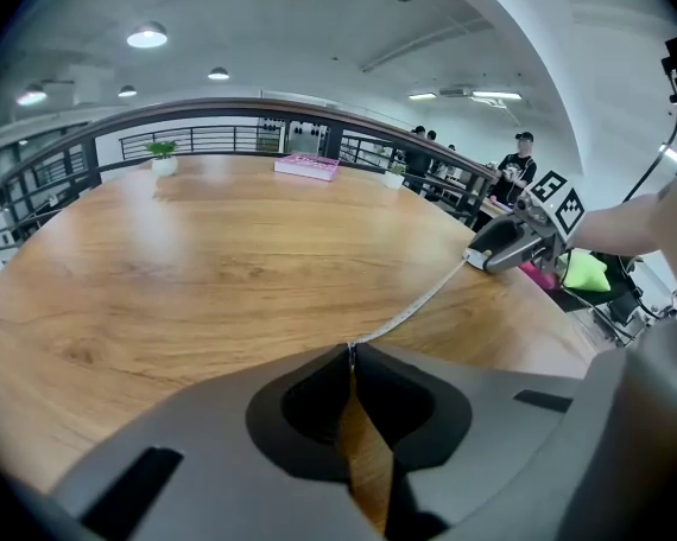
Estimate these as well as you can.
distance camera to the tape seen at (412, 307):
15.8 centimeters
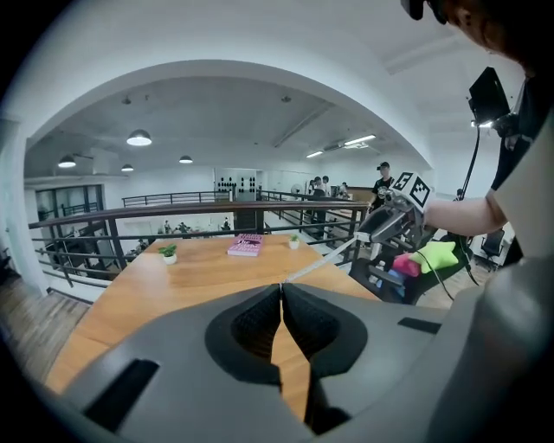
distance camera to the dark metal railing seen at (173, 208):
77.4 centimeters
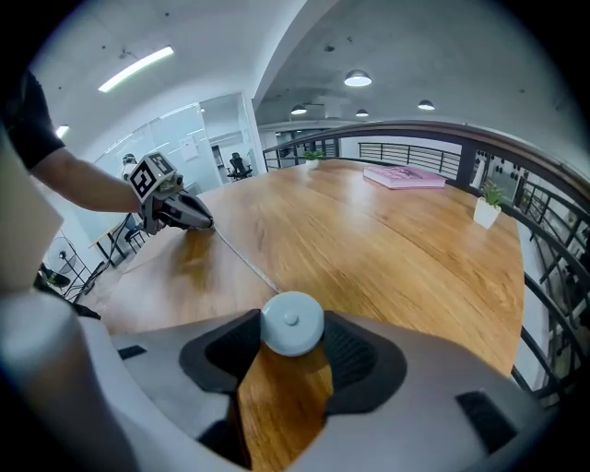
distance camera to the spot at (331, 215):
23.9 centimeters
